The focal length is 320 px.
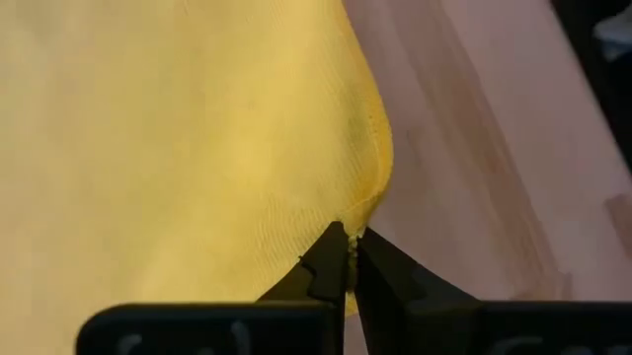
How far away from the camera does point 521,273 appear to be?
0.518 feet

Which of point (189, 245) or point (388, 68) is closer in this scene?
point (189, 245)

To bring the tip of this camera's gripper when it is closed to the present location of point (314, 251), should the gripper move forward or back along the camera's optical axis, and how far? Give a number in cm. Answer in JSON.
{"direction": "back", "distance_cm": 2.9}

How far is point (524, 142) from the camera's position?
6.59 inches

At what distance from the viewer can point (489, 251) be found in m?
0.16

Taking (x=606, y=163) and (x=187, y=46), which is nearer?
(x=187, y=46)

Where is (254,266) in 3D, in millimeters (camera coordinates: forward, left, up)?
(141, 28, -38)

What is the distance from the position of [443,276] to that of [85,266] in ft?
0.53

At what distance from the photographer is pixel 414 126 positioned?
0.529ft

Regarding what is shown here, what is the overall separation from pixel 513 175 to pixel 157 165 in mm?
175

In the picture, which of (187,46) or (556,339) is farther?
(187,46)

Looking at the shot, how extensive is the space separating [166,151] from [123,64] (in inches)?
1.80

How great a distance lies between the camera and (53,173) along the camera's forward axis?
138 millimetres

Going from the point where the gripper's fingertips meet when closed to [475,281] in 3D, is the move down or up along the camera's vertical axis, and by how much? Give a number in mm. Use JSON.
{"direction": "down", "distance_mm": 30}

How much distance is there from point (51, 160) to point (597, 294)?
0.27m

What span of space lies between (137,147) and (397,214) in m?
0.12

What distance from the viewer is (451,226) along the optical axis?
15.7 centimetres

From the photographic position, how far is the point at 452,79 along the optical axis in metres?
0.17

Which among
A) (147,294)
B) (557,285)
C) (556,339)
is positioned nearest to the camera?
(556,339)

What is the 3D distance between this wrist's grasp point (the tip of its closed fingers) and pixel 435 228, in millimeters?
66

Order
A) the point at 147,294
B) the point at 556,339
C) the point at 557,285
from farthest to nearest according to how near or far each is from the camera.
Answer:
the point at 557,285, the point at 147,294, the point at 556,339

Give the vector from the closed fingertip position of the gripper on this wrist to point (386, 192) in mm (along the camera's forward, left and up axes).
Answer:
(45, -23, 13)

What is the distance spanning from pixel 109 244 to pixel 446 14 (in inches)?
7.95

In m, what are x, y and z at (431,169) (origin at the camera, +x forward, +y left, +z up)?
(0.159, -0.056, 0.006)

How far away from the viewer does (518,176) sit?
16.4 cm

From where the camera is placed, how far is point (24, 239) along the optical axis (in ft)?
0.44

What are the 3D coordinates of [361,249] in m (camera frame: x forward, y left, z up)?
(0.084, -0.011, -0.018)
